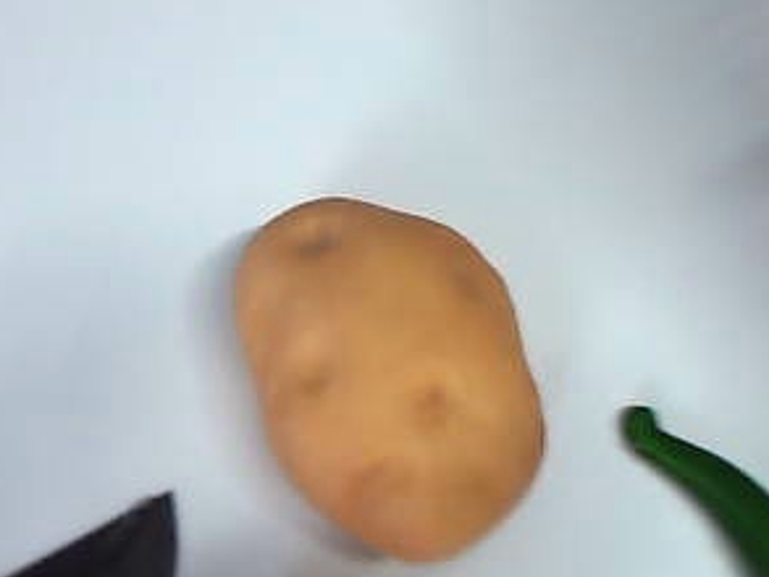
the potato_width: 6 cm
est. length of the potato: 9 cm
